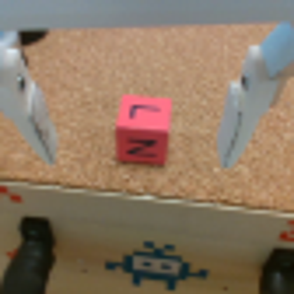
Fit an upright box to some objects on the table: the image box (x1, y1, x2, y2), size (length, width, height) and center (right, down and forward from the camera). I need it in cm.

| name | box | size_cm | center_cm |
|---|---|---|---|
| red letter cube | [116, 94, 172, 164] | [3.6, 3.4, 3.7] | [-0.2, -1.1, 26.4] |

